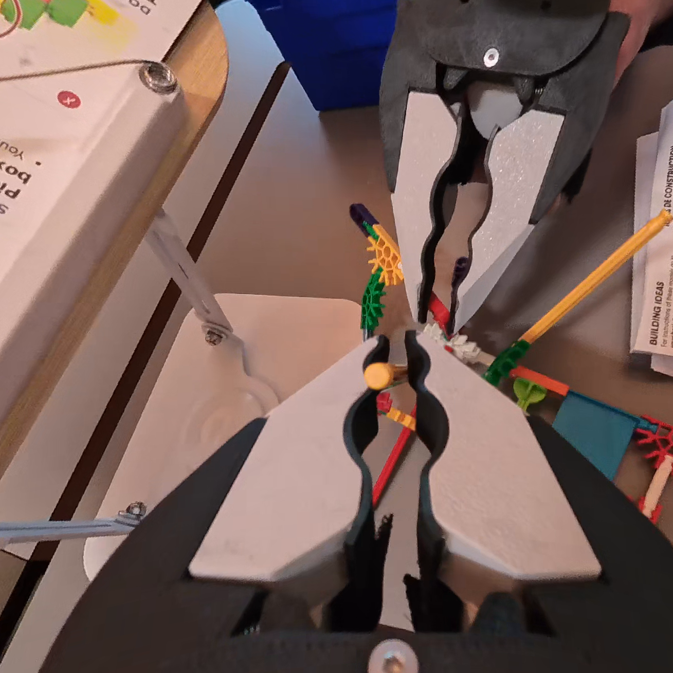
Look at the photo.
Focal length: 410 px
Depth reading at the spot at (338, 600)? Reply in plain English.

It's about 8.4 inches away.

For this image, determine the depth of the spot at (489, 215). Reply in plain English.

It's roughly 7.1 inches from the lens.

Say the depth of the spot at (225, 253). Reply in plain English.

Roughly 15.7 inches.

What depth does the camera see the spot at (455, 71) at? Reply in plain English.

6.9 inches from the camera.

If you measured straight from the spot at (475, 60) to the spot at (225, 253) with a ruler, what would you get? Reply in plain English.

About 10.9 inches, straight-line.

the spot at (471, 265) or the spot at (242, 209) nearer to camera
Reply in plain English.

The spot at (471, 265), it seems.

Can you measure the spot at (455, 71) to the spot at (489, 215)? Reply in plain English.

2.3 inches

